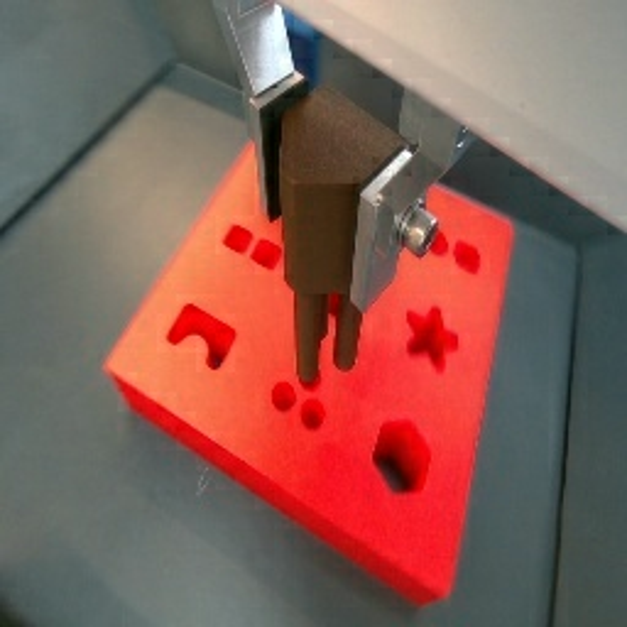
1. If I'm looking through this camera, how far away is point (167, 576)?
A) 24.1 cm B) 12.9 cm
A) 24.1 cm
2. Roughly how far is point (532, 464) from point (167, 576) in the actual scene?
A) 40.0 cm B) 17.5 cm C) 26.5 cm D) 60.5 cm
C) 26.5 cm
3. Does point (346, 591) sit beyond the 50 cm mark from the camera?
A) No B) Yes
A) No
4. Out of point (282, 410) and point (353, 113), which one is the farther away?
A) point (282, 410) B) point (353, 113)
A) point (282, 410)
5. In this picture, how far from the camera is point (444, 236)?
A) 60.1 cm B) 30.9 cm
B) 30.9 cm
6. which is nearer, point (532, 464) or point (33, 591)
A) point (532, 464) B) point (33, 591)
B) point (33, 591)
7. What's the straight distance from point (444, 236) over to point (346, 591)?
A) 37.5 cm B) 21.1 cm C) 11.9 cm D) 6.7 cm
B) 21.1 cm
